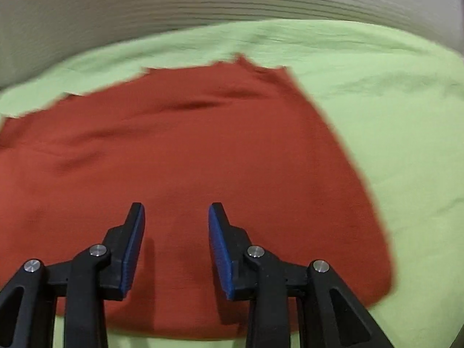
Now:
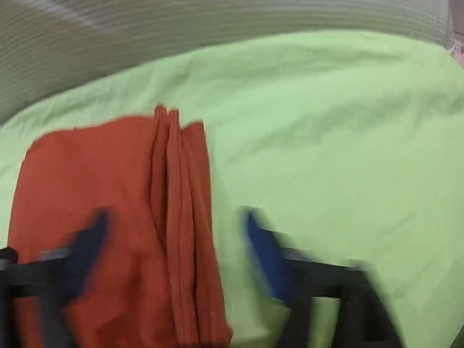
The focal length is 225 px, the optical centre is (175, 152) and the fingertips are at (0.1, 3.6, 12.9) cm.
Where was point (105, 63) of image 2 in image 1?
[181, 18]
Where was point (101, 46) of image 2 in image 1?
[182, 0]
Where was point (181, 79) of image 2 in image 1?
[259, 39]
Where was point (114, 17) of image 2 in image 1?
out of view
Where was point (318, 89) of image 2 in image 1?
[373, 60]
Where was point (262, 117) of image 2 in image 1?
[336, 72]
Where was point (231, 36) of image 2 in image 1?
[297, 14]
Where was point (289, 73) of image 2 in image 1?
[348, 48]
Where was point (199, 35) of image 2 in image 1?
[271, 7]
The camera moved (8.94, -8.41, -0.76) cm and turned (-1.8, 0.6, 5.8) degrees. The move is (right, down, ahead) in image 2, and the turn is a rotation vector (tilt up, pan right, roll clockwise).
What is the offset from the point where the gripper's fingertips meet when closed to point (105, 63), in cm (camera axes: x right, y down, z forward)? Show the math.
Same point in image 1: (181, 18)
Lens distortion: too large to triangulate
Estimated depth: about 30.2 cm
Right of the camera: about -10.4 cm
Down from the camera: about -13.1 cm
Offset = (right, down, depth) - fingertips = (-10.4, -13.1, 30.2) - (0.1, 3.6, 12.9) = (-10.5, -16.7, 17.3) cm
Between the fingers? no
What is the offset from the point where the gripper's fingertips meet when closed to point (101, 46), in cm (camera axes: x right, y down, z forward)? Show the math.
Same point in image 1: (182, 0)
Lens distortion: too large to triangulate
Estimated depth: about 28.0 cm
Right of the camera: about -10.5 cm
Down from the camera: about -15.0 cm
Offset = (right, down, depth) - fingertips = (-10.5, -15.0, 28.0) - (0.1, 3.6, 12.9) = (-10.6, -18.6, 15.1) cm
Between the fingers? no
